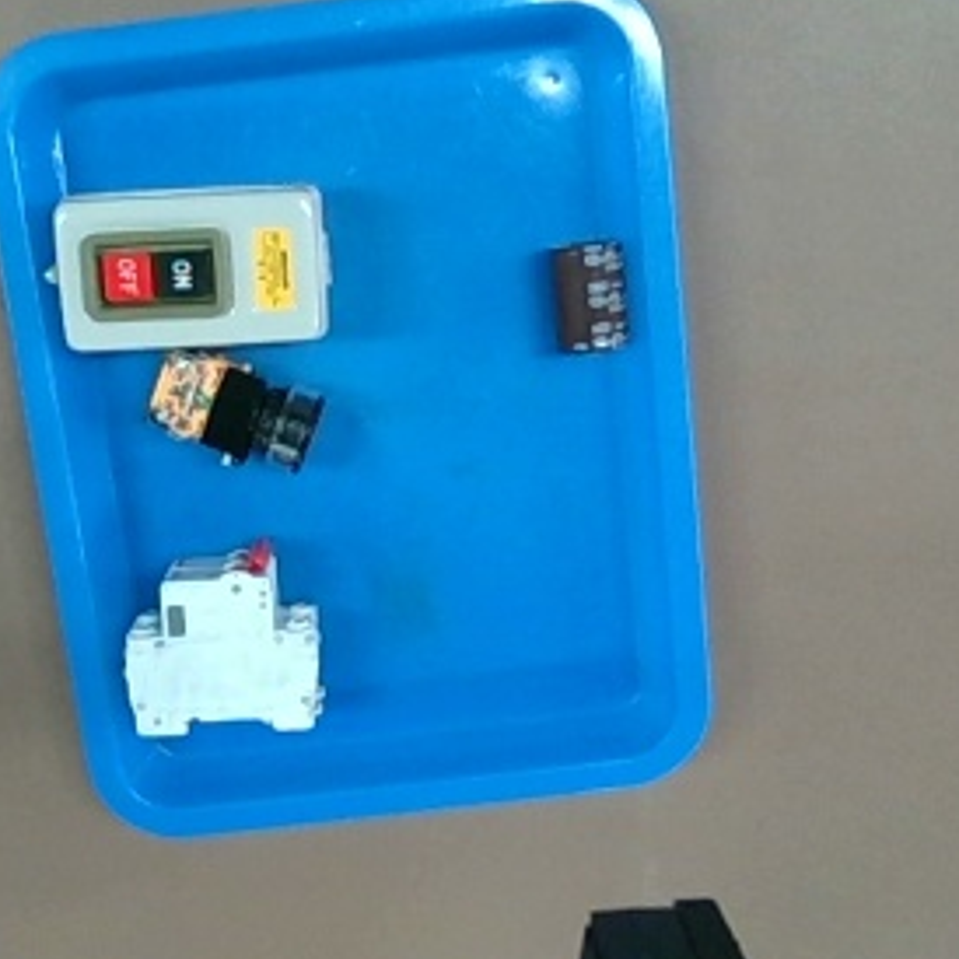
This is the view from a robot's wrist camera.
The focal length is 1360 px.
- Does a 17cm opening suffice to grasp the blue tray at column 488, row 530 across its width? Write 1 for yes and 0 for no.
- 0
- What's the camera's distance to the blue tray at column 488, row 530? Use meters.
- Roughly 0.58m from the viewpoint.
